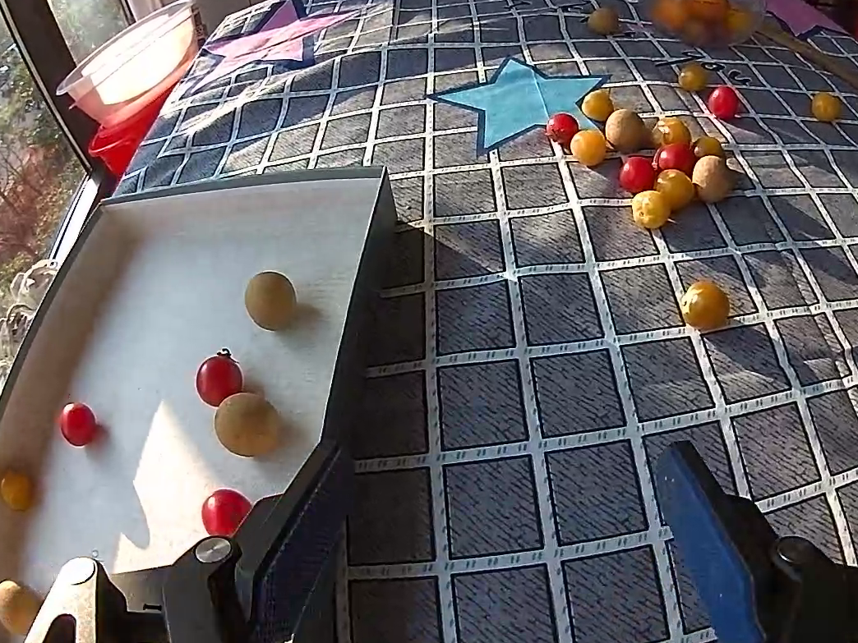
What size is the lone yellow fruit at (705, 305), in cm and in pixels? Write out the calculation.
Real span ~ 2.2 cm
Endpoints: (705, 281), (705, 332)
Span in the image = 332 - 281 = 51 px
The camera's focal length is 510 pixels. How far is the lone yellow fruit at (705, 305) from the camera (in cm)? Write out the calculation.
Depth = focal length * real span / span in the image = 510 * 2.2 / 51 = 22.0 cm
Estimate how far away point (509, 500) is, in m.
0.180
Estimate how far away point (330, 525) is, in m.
0.096
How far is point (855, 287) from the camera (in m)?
0.230
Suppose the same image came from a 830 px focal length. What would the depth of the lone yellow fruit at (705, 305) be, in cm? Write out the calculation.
Depth = focal length * real span / span in the image = 830 * 2.2 / 51 = 35.8 cm
